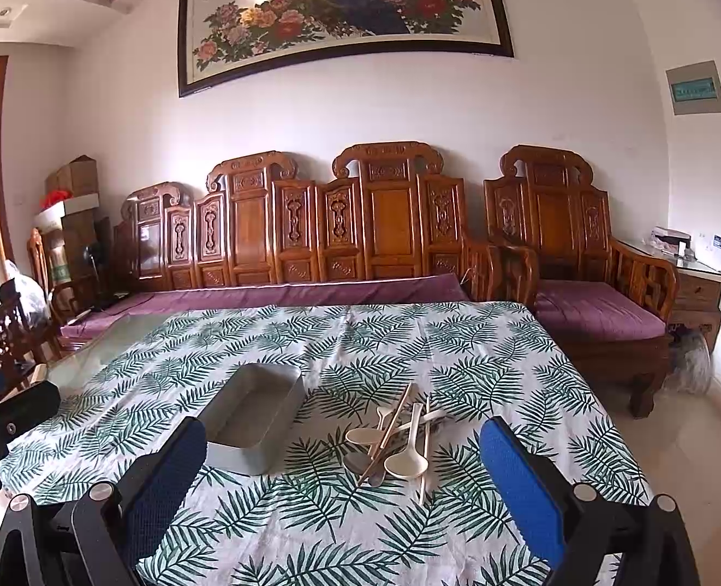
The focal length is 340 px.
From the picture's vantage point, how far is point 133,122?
63.10 inches

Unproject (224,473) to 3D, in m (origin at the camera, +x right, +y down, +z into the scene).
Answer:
(-0.187, 0.246, 0.387)

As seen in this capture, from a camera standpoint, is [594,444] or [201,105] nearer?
[594,444]

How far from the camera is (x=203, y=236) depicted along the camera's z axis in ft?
5.53

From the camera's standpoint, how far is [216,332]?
844mm

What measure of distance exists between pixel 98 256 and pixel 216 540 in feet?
6.45

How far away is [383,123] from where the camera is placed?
1.50 metres

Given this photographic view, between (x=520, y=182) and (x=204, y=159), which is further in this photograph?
(x=204, y=159)

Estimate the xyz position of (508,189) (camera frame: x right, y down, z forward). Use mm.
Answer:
(705, -504, 1448)

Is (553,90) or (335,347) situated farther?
(553,90)

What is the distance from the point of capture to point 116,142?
164.9 centimetres

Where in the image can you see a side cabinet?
(695,282)

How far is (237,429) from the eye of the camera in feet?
1.57

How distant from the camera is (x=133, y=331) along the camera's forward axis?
2.918 ft

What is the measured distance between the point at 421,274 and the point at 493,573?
54.23 inches

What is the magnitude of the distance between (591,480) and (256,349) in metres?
0.71

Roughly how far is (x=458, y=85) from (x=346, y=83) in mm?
547

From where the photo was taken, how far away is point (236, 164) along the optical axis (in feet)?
5.24
